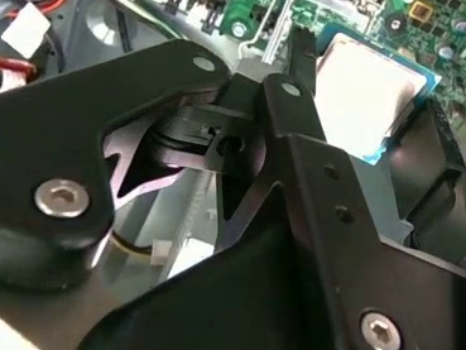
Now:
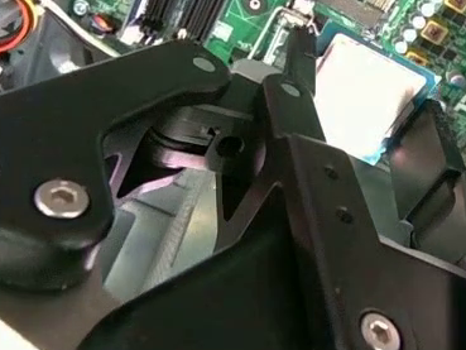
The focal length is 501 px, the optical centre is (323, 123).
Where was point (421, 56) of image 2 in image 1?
[427, 5]
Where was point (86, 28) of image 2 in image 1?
out of view
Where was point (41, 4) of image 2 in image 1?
out of view
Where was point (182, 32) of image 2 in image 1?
out of view
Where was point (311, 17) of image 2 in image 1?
out of view
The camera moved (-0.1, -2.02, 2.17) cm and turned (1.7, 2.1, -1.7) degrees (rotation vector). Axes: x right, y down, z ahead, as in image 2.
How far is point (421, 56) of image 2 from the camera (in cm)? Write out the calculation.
Same point in image 1: (427, 5)
Lens distortion: small
With the camera's turn undone = (427, 5) rotated by (-1.7, -2.1, 1.7) degrees = (411, 24)
Disparity in y = 24 - 56 = -32 px
Pixels from centre = 24 - 123 = -99 px
Depth = (focal length * move down - pixels from centre * move ahead) / disparity = (501 * (-2.02) - (-99) * 2.17) / (-32) = (-1012.02 - (-214.83)) / (-32) = -797.19 / (-32) = 24.9 cm
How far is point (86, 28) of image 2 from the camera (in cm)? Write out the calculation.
Same point in image 1: out of view, so can't triangulate
Estimated depth: about 24.5 cm
